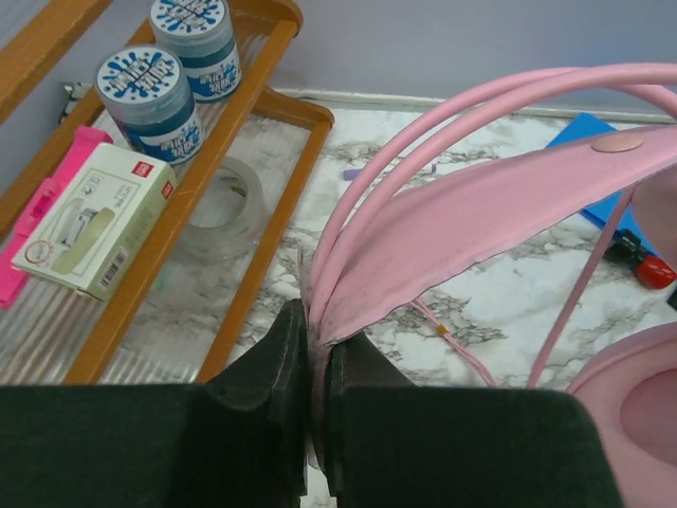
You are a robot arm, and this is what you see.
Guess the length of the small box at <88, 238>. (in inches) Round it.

4 in

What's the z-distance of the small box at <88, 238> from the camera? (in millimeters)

283 mm

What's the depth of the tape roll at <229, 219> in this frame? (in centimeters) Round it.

48 cm

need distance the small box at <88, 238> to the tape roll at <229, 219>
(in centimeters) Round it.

21 cm

